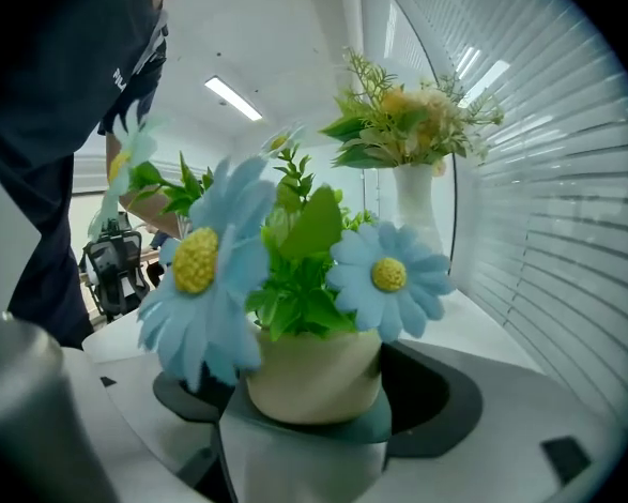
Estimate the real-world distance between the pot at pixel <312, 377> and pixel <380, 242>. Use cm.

6.5 cm.

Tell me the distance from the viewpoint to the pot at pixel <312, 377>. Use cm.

5.7 cm.

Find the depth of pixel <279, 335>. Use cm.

6.1 cm.

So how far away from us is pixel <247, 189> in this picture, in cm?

5.1 cm.

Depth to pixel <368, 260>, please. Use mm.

66 mm.

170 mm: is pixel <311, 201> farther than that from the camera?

No.

